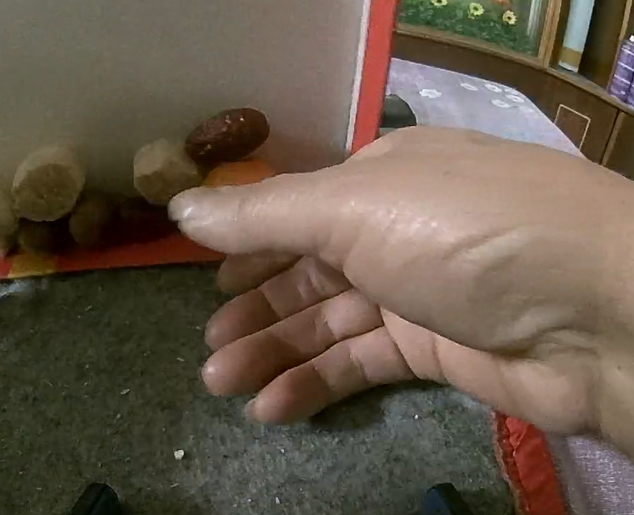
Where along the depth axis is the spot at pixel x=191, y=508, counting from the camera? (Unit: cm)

Approx. 10.0 centimetres

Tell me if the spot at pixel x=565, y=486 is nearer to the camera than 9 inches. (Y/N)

Y

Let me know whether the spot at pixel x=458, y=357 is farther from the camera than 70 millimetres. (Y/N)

Y

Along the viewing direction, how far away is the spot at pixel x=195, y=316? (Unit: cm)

Approx. 15.5 centimetres

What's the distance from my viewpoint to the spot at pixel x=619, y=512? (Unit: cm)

Approx. 10.6 centimetres

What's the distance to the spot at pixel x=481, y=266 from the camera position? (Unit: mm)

Approx. 77 millimetres

